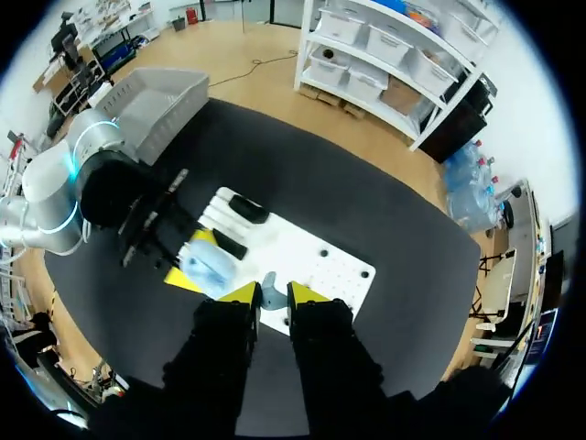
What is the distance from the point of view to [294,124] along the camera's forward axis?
1.33 m

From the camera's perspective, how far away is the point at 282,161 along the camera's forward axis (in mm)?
346

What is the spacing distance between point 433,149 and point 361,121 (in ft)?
2.44

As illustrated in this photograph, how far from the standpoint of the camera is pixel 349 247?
0.31 metres

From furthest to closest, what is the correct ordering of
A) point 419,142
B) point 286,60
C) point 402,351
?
point 286,60 → point 419,142 → point 402,351

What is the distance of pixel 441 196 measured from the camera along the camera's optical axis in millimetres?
1241

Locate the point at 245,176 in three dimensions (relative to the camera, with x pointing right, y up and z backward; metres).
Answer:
(-0.062, 0.065, -0.332)

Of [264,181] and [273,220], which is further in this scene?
[264,181]

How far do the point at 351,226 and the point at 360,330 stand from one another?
0.599ft

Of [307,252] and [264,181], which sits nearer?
[307,252]

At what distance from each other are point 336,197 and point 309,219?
0.07 m

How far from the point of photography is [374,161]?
4.193 ft

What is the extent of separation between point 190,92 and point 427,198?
1633 millimetres

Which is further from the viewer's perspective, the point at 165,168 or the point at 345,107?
the point at 345,107

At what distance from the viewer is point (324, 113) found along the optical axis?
139.3cm

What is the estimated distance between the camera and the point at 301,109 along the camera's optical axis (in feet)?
4.56

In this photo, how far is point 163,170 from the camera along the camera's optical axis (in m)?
0.33

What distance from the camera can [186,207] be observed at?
1.004ft

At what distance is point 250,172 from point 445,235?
1.478ft

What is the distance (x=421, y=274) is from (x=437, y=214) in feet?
0.49

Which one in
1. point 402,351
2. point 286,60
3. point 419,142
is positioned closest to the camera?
point 402,351

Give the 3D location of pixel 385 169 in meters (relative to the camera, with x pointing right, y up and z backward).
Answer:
(0.769, 0.332, -1.265)

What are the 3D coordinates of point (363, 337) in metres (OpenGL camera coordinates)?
(0.140, -0.212, -0.260)
